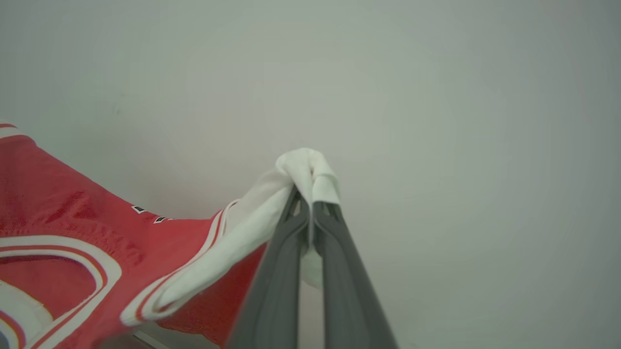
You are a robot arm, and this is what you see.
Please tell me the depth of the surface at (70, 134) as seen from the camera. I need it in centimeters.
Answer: 40.2 centimetres
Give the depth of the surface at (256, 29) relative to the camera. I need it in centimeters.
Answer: 27.3 centimetres
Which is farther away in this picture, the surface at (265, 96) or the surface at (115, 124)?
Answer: The surface at (115, 124)
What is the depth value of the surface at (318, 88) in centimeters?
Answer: 27.4 centimetres
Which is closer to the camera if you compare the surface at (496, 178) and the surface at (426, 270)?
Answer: The surface at (496, 178)
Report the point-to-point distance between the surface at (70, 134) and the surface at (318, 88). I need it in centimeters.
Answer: 45.5 centimetres
